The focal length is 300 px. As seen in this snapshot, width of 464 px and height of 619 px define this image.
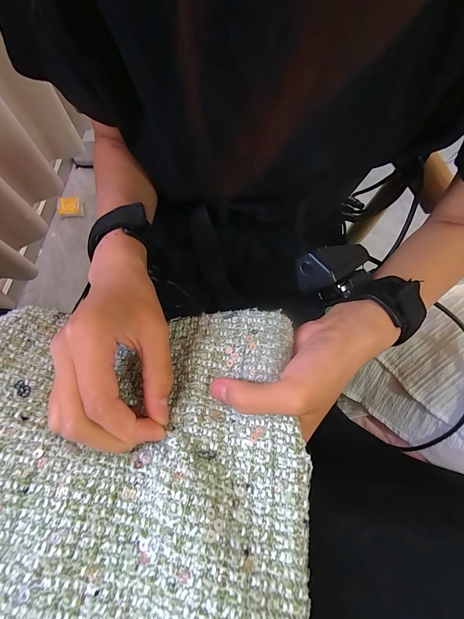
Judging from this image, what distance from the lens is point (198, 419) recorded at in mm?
165

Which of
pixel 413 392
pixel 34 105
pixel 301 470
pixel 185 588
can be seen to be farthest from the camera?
pixel 34 105

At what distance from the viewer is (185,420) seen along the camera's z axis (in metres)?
0.166

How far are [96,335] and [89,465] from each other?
67 millimetres

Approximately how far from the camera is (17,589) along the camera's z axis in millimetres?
124

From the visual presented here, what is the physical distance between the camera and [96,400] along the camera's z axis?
13.9cm

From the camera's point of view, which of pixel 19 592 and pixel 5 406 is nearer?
pixel 19 592

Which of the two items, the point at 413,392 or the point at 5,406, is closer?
the point at 5,406

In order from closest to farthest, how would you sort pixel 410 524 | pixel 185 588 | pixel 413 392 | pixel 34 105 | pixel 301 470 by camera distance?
1. pixel 185 588
2. pixel 301 470
3. pixel 410 524
4. pixel 413 392
5. pixel 34 105

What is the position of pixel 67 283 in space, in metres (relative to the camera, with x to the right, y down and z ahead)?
(-0.546, -0.082, 0.978)

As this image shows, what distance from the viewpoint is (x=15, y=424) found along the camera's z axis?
0.514 ft

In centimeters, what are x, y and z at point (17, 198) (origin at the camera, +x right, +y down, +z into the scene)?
(-58.0, -29.5, 80.0)

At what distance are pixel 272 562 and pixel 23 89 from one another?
41.52 inches

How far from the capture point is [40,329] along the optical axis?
21.4cm

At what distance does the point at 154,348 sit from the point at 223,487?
8.2 cm

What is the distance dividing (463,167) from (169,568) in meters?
0.352

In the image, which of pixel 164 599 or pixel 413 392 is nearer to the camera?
pixel 164 599

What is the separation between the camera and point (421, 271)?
0.235m

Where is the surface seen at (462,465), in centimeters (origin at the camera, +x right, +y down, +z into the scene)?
(25.9, 17.6, 33.0)

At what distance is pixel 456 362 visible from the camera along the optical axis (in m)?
0.336

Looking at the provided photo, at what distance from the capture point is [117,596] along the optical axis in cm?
12.6

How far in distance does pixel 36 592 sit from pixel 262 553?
0.100 metres

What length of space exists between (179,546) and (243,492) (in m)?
0.037
